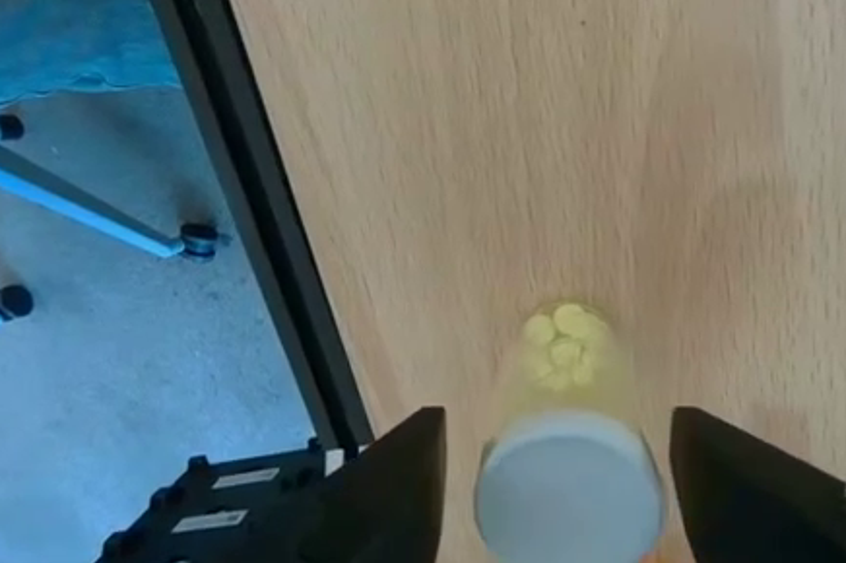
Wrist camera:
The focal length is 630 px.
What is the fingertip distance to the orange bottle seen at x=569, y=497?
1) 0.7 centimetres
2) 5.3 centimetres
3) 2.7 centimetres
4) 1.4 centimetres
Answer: 3
